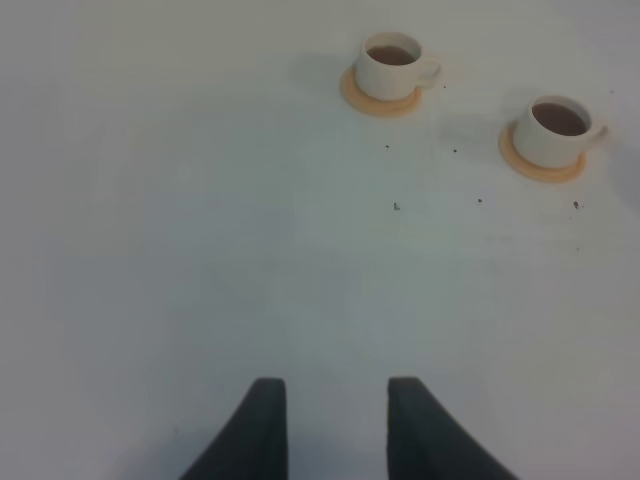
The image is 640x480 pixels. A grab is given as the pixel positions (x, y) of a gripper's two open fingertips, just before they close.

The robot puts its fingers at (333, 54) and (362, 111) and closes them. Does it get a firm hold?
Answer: No

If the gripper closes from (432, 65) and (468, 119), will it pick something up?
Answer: No

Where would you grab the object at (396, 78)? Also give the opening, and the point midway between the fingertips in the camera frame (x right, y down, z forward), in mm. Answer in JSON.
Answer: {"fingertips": [[342, 68], [432, 83]], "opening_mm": 77, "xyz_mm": [52, -142, 516]}

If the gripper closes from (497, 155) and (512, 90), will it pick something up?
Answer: No

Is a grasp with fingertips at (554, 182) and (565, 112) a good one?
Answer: Yes

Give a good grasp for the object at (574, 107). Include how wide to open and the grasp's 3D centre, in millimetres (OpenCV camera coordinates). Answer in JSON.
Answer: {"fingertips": [[503, 125], [598, 161]], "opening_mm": 76, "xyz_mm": [175, -79, 477]}

